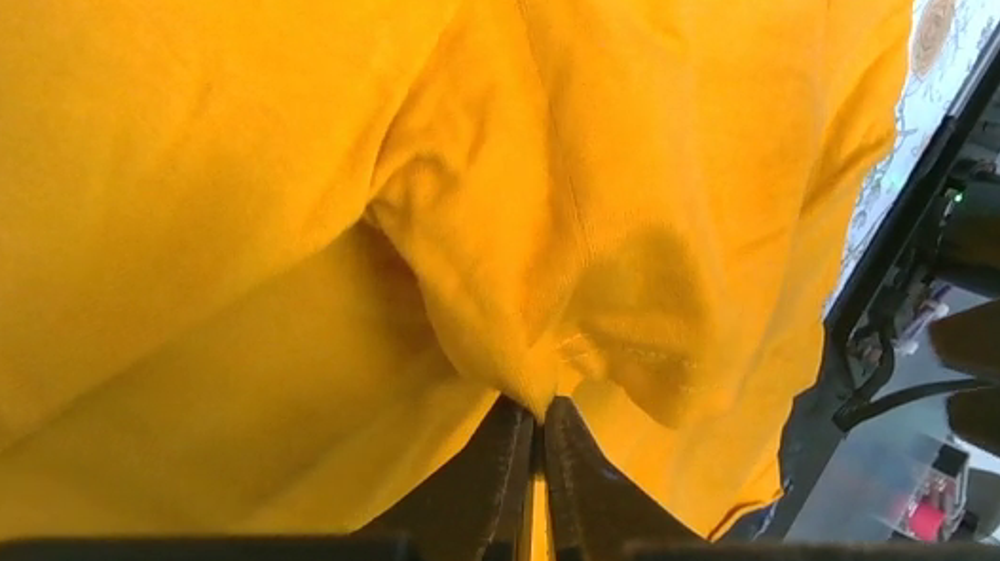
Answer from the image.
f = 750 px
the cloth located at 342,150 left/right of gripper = left
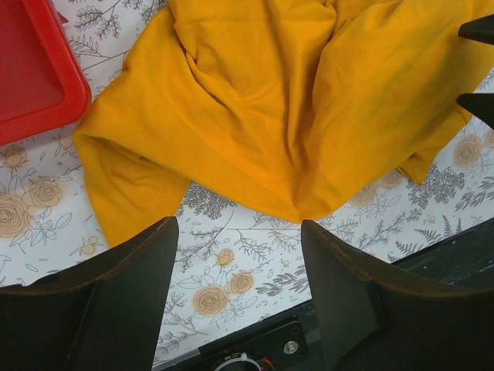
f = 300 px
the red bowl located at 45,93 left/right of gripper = left
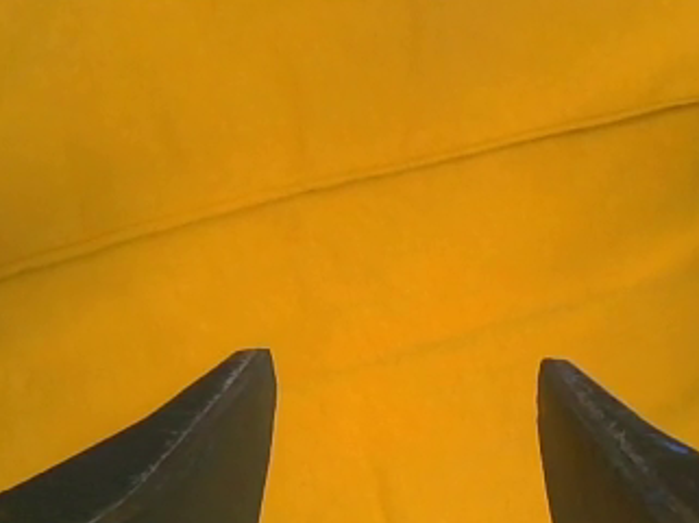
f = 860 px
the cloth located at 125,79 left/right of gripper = left
